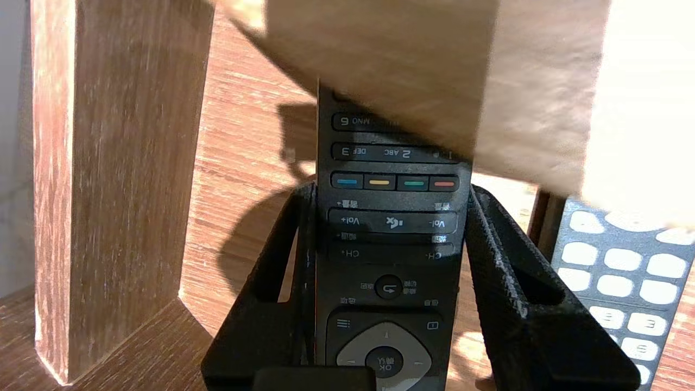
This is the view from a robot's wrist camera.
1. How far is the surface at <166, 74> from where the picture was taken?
It's 126 mm away.
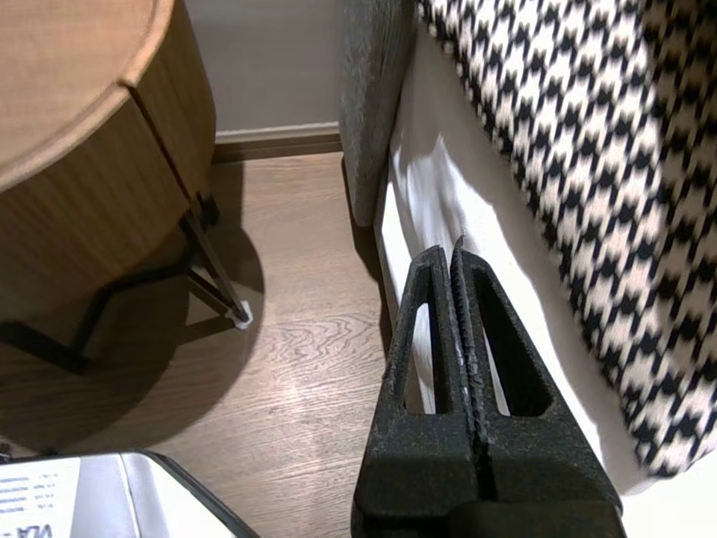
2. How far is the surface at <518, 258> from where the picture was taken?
It's 328 mm away.
